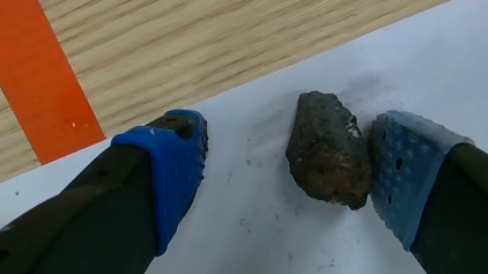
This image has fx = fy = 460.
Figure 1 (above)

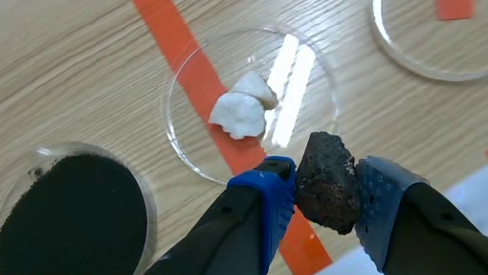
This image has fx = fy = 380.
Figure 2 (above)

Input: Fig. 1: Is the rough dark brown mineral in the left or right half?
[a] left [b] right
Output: [b] right
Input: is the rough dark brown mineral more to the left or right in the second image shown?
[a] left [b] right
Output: [b] right
